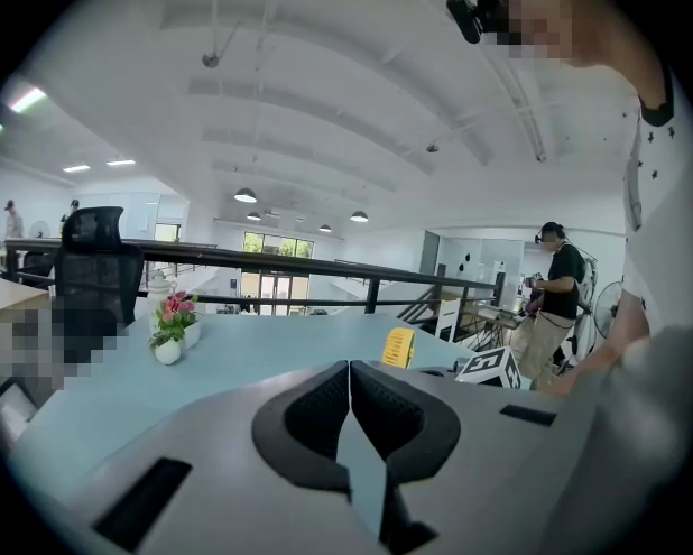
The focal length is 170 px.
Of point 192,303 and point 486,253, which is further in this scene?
point 486,253

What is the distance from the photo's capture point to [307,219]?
672.7 cm

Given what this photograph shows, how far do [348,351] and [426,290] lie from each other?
378.2cm

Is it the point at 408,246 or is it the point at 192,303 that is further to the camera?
the point at 408,246

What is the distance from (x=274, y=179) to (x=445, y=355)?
18.442 ft

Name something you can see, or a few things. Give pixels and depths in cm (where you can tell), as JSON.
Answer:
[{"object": "fan", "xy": [397, 345], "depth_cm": 24.6}, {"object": "person", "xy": [557, 290]}]

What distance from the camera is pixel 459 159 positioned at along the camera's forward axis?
2.94 metres

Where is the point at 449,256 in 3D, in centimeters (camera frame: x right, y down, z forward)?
(341.9, -71.2, 515.4)

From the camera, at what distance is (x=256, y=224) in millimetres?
5870

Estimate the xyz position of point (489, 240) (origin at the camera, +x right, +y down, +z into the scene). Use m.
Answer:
(4.237, -1.099, 4.120)

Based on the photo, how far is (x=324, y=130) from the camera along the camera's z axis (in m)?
2.87

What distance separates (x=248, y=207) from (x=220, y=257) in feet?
20.27

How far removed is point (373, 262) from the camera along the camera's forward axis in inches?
230.37

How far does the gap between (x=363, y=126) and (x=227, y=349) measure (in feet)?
13.04

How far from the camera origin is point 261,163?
3794 millimetres

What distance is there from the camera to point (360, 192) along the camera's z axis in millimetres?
5445

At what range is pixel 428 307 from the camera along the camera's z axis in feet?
12.32

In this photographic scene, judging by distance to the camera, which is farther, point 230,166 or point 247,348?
point 230,166
